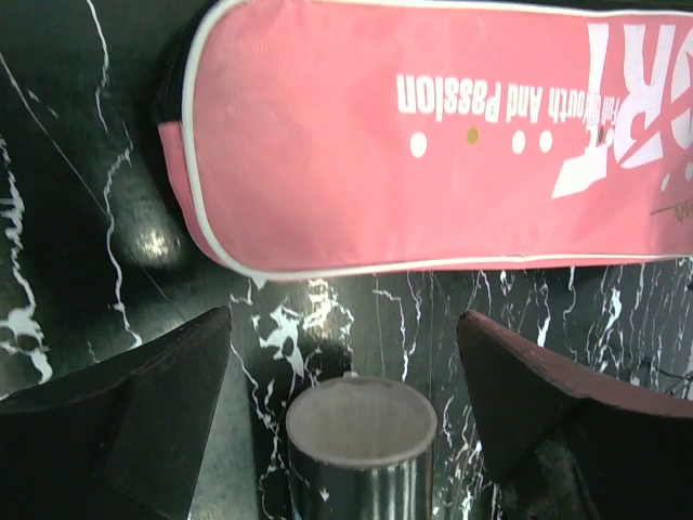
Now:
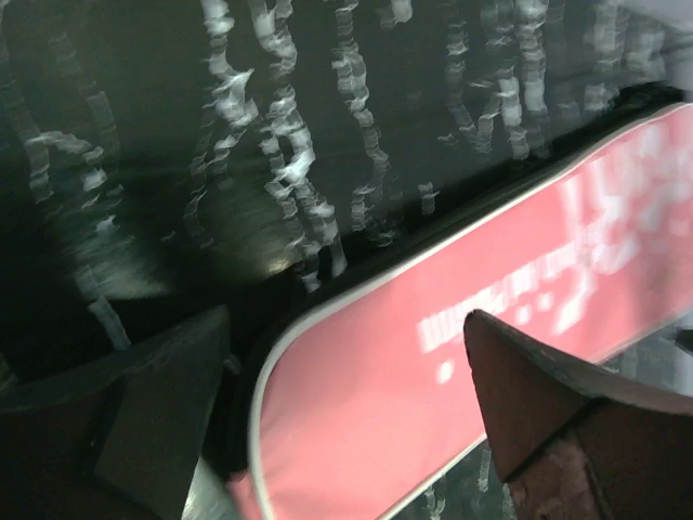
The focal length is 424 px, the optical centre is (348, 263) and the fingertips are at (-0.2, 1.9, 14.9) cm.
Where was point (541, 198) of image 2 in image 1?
[561, 25]
